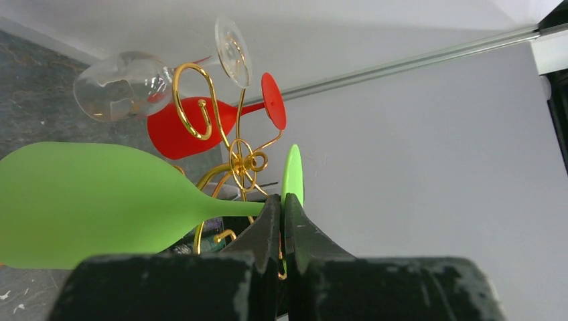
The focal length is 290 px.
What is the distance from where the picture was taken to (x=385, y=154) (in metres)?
0.85

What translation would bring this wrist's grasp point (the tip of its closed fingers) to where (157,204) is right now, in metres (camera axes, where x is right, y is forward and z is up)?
(-0.071, 0.010, -0.005)

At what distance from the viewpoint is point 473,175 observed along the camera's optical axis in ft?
2.57

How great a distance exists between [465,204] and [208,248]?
68.3cm

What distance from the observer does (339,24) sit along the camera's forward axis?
0.60 m

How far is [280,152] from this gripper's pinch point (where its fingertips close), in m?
0.79

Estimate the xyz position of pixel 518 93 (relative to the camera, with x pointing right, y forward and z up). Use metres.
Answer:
(0.613, 0.765, 0.181)

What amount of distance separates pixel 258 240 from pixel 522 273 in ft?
3.07

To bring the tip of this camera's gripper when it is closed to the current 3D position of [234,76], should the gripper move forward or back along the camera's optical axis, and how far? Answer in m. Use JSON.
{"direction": "forward", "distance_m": 0.135}

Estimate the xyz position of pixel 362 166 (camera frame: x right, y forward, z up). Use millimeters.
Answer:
(220, 867, -16)

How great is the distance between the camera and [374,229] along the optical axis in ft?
2.78

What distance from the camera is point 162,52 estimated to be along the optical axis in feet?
1.92

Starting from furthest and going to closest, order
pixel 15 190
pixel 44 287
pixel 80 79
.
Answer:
1. pixel 44 287
2. pixel 80 79
3. pixel 15 190

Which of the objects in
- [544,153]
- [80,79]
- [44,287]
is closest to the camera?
[80,79]

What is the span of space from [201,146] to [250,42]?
1.003 feet

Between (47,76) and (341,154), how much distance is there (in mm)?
704

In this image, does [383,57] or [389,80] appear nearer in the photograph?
[383,57]

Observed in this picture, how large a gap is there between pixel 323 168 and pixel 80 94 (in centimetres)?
68.5

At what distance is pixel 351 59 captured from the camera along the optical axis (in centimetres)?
77.2

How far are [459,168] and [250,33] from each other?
65.0cm

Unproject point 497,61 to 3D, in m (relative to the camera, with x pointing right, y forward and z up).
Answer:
(0.571, 0.783, 0.273)

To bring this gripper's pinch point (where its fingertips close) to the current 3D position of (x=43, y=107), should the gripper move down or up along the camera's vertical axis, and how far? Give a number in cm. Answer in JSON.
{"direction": "up", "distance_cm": 10.0}

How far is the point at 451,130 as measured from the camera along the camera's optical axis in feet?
2.64

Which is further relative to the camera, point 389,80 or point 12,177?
point 389,80

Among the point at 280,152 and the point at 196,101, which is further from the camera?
the point at 280,152

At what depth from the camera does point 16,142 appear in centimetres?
38.7

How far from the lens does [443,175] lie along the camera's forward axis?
2.637 ft
